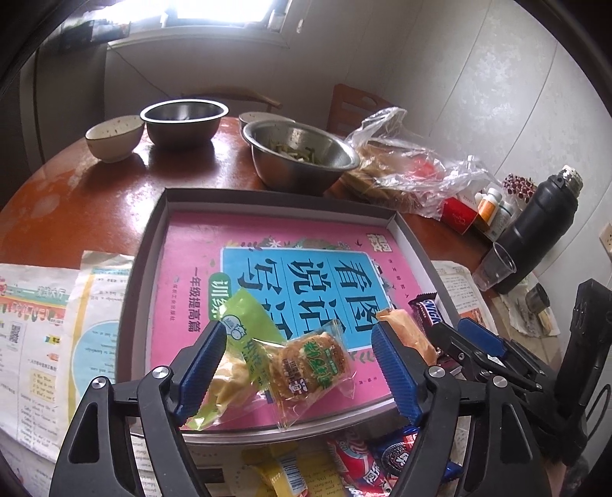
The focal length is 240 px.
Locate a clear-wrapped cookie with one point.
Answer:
[310, 367]

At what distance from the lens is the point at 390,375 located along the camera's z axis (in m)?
0.09

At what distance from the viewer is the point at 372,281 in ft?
0.83

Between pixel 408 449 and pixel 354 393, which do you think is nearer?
pixel 408 449

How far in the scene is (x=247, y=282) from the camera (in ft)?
0.68

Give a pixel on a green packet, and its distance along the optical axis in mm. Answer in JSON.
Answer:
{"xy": [249, 325], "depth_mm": 158}

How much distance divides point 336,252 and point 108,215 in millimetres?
286

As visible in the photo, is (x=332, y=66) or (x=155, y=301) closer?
(x=155, y=301)

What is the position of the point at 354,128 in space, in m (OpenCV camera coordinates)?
(0.263, -0.665, 1.024)

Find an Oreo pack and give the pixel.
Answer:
(402, 455)

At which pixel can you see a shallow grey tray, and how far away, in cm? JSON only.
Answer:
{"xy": [142, 245], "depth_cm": 16.4}

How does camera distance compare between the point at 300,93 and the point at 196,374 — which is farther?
the point at 300,93

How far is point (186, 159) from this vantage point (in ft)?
1.08

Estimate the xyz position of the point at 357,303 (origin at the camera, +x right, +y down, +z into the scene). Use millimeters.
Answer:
(56, 41, 227)

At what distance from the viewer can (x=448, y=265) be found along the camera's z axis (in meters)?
0.34

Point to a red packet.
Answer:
(356, 466)

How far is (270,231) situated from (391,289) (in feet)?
0.49

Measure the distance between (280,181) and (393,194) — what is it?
199mm

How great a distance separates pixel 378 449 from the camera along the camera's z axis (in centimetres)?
12.9

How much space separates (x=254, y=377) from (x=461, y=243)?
0.47 meters

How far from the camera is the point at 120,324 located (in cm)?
11.7

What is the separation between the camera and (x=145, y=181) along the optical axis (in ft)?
0.89

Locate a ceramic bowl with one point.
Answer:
(113, 138)
